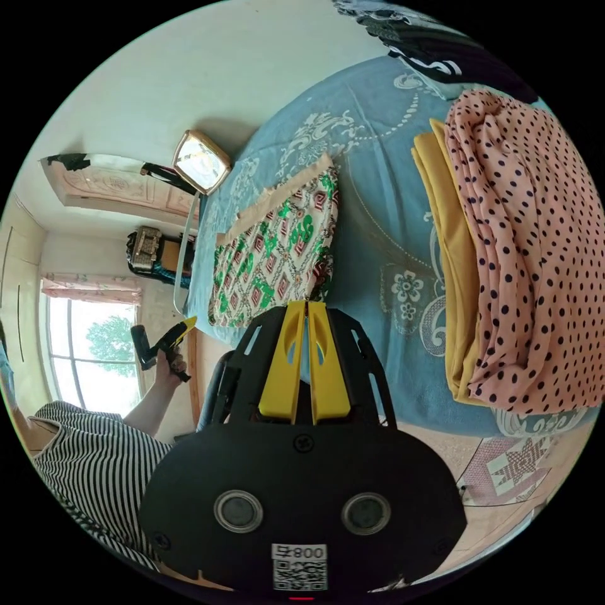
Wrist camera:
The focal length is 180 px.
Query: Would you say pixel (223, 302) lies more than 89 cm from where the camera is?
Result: no
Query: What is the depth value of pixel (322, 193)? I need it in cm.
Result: Depth: 32.0 cm.
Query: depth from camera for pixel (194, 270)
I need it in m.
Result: Approximately 1.084 m.
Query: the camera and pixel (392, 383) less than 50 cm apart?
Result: yes
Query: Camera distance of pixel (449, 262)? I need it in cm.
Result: Roughly 15.7 cm.
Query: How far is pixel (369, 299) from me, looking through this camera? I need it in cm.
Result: Its depth is about 25.6 cm.
